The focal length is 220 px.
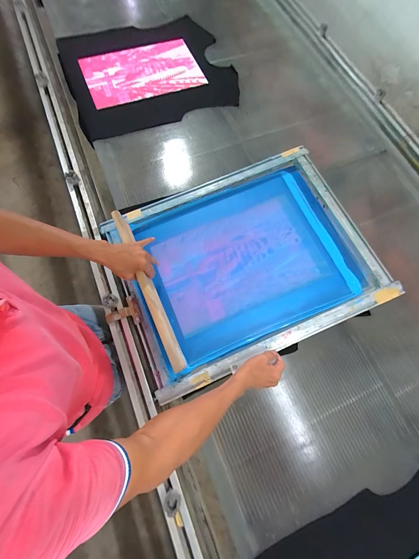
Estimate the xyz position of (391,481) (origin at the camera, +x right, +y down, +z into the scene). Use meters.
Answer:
(0.461, 0.511, 0.563)

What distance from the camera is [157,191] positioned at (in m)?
0.773

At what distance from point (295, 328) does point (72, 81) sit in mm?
1208

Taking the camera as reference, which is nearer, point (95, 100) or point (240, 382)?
point (240, 382)

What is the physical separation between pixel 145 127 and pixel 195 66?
32.0 centimetres

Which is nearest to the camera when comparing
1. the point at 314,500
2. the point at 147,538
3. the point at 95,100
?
the point at 314,500

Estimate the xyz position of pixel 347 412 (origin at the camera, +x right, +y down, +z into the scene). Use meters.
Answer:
(0.383, 0.368, 0.620)

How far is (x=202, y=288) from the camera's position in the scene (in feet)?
2.252

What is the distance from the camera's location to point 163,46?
82.8cm

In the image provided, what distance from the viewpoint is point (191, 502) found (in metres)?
0.531

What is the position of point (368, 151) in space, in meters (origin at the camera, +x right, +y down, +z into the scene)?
(0.640, -0.515, 0.900)

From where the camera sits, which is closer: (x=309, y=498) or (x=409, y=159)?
(x=309, y=498)

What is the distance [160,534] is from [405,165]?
1.932 meters

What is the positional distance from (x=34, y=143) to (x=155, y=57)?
1051mm

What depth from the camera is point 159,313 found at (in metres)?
0.555

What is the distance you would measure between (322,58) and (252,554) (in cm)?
155.2

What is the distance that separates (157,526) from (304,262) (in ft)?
4.618

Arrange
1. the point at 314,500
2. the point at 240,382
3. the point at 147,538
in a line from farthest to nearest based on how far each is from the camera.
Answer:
the point at 147,538 → the point at 314,500 → the point at 240,382

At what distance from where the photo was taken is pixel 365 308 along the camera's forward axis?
62.4 centimetres

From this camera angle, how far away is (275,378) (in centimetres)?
51.4

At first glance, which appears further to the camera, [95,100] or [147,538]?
[147,538]

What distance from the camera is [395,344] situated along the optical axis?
26.22 inches

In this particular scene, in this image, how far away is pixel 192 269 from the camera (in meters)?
0.697
